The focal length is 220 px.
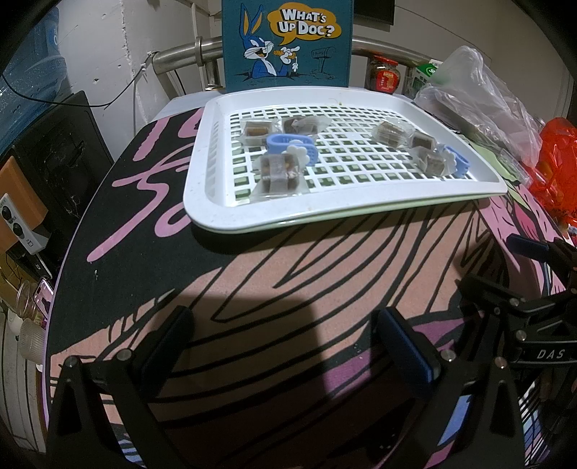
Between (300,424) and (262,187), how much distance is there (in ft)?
0.446

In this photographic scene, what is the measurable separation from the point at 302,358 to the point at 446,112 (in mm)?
502

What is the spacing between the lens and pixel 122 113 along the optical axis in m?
0.294

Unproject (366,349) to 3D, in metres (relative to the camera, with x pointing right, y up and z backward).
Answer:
(0.042, -0.055, -0.100)

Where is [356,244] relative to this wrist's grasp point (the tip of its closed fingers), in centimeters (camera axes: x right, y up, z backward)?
(4.7, 3.4, -1.1)

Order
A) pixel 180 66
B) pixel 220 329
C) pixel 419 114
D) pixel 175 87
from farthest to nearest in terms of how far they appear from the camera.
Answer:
pixel 175 87 → pixel 180 66 → pixel 419 114 → pixel 220 329

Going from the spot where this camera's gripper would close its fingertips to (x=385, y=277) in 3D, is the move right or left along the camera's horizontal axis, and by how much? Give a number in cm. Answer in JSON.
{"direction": "right", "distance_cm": 6.2}

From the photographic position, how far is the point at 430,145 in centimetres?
18.5

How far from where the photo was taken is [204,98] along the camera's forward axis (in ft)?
1.193

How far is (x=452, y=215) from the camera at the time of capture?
0.526ft

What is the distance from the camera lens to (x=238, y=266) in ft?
0.431

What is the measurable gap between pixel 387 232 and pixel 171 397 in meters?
0.171

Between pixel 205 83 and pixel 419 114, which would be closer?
pixel 419 114

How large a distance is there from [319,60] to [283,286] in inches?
17.64

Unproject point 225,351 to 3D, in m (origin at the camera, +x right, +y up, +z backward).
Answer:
(-0.031, -0.055, -0.101)

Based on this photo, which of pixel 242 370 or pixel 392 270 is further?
pixel 392 270

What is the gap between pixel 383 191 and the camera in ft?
0.380

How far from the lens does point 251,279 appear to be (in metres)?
0.126

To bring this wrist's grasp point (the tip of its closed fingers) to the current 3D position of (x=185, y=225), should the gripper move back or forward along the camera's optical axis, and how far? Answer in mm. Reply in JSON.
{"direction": "forward", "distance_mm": 20}

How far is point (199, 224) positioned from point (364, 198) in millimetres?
88

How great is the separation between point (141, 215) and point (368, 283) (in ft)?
0.591

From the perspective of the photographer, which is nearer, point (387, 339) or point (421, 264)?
point (387, 339)

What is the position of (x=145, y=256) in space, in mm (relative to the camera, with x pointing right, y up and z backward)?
(-99, -9, -134)

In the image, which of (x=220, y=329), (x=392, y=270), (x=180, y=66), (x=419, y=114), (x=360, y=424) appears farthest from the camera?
(x=180, y=66)

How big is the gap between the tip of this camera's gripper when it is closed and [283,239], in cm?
4.0

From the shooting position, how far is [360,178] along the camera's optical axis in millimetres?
165

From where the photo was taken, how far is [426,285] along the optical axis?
0.121m
